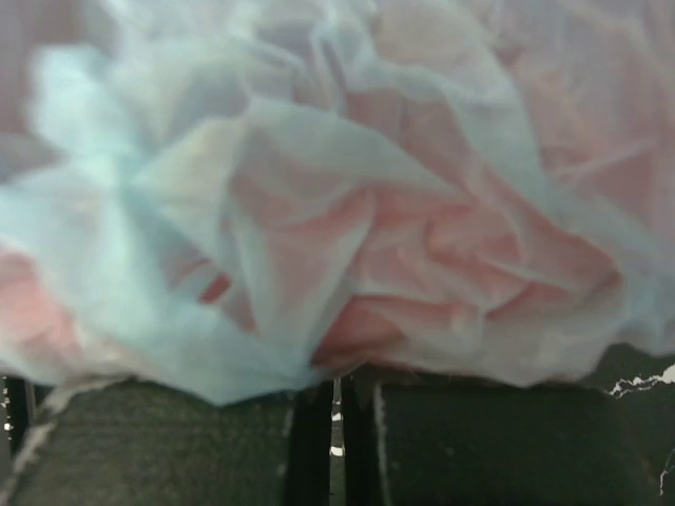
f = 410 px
- From this vantage point, how far off is the surface at (538, 446)? (in millimetres) Roughly is fine. Just the number.
= 31
- Taking 12mm as the threshold, is the surface at (583, 470) beyond it from the camera? Yes or no?
= Yes.
- How far is the surface at (431, 456) to the surface at (589, 467)? (in millimetres) Roughly is fine. Just the number.
= 11
- Give the depth of the surface at (589, 467) relative to the camera. (in millimetres) Roughly is fine. Just the number.
= 30
- In the actual world, the surface at (18, 393) is how far from the surface at (615, 373)? (in millimetres) Roughly is fine. Just the number.
= 363
